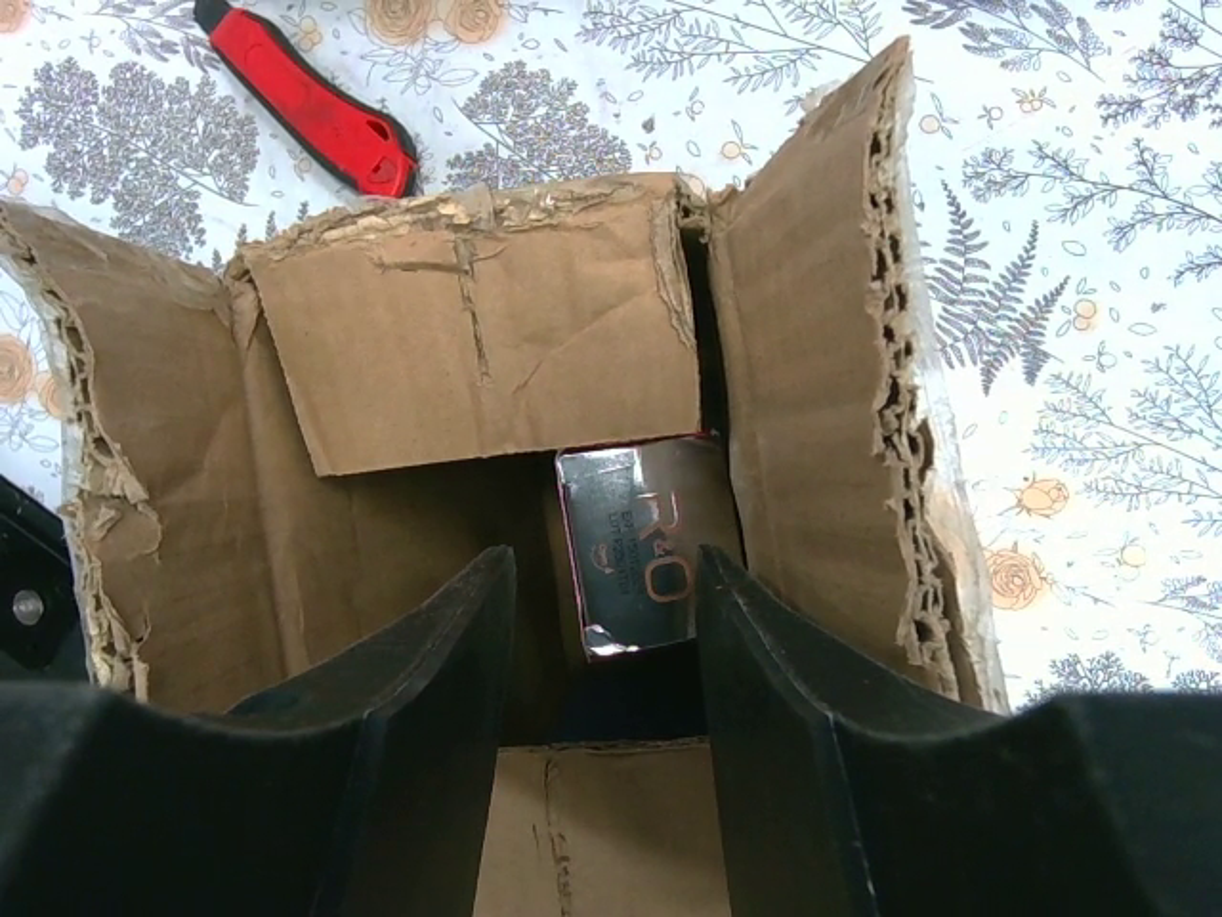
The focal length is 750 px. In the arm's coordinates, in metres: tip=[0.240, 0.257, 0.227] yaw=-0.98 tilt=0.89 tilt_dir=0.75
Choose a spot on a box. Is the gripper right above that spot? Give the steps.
Box: pixel (291, 428)
Going straight down, the gripper lands at: (622, 552)
Offset right in the picture ≈ -0.072 m
Offset up in the picture ≈ 0.028 m
Picture right, in the arm's axes = (cos(yaw), sin(yaw)) = (cos(-0.98), sin(-0.98)) = (0.557, -0.830)
Picture up, in the arm's axes = (-sin(yaw), cos(yaw)) = (0.830, 0.557)
Move = offset right × picture right + offset up × picture up = -0.072 × (0.557, -0.830) + 0.028 × (0.830, 0.557) = (-0.017, 0.075) m
Goal = tip + move = (0.240, 0.257) + (-0.017, 0.075) = (0.223, 0.332) m
Distance to move = √((-0.017)² + 0.075²) = 0.077 m
Lined up (within 0.02 m)? 0.077 ≥ 0.02, so no
